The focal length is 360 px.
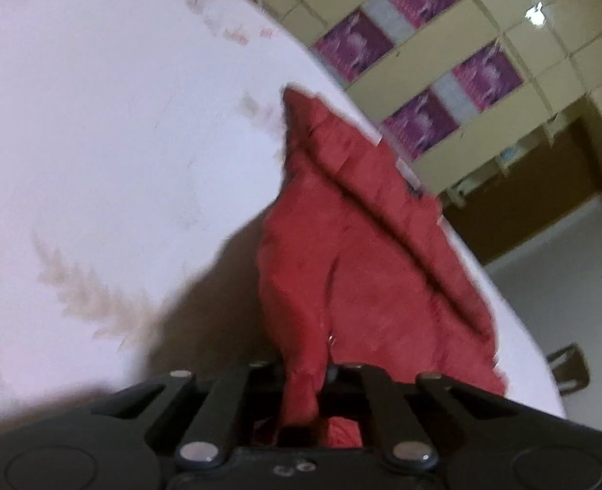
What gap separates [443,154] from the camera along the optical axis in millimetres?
2375

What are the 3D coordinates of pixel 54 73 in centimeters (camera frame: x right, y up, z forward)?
(-13.1, 9.3, 14.6)

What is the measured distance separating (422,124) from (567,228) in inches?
71.17

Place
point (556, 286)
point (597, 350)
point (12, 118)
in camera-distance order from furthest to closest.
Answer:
point (556, 286) > point (597, 350) > point (12, 118)

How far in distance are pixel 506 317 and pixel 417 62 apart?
1.89 metres

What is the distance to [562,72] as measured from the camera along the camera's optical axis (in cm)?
180.1

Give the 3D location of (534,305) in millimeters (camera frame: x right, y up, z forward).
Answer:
(1913, -475, 2530)

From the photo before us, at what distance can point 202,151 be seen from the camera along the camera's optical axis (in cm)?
21.6

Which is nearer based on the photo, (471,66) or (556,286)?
(471,66)

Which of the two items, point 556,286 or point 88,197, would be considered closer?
point 88,197

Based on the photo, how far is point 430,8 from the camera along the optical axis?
6.006ft

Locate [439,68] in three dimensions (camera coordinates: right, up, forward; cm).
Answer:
(88.5, 115.0, 205.1)

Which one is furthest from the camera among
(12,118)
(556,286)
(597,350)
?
(556,286)

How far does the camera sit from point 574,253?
249.7 centimetres

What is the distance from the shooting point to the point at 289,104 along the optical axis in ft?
1.25

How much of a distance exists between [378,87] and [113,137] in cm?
235.1

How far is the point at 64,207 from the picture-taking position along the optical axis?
0.12m

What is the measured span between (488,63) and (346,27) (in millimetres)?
949

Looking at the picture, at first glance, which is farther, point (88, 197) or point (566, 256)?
point (566, 256)

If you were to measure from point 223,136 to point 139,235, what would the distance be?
0.12m

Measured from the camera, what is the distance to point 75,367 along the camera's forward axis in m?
0.10

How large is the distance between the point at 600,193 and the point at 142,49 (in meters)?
3.70

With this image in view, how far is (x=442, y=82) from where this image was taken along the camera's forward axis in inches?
82.50
